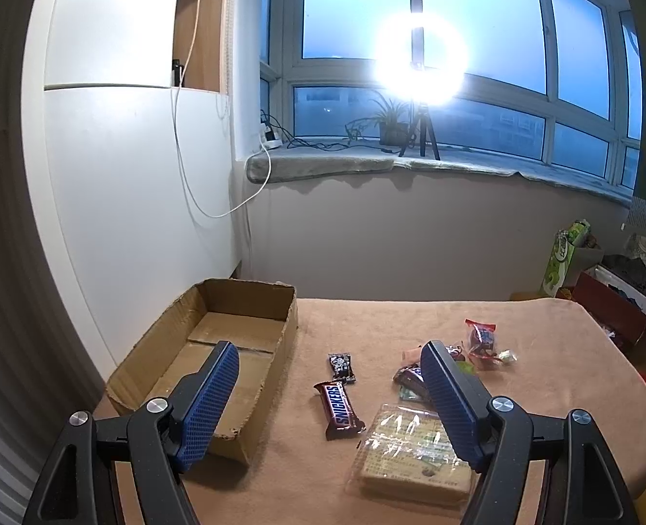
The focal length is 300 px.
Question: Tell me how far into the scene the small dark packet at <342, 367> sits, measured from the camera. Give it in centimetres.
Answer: 36.0 cm.

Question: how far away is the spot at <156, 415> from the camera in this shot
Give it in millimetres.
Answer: It's roughly 67 mm from the lens.

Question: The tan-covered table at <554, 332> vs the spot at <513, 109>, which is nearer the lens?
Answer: Closer: the tan-covered table at <554, 332>

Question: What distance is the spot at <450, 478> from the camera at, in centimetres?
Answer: The camera is 19.1 cm from the spot at <450, 478>.

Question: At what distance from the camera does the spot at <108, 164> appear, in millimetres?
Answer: The spot at <108, 164> sits about 326 mm away.

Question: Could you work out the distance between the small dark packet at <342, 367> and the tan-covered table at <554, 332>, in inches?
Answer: Around 15.0 in.

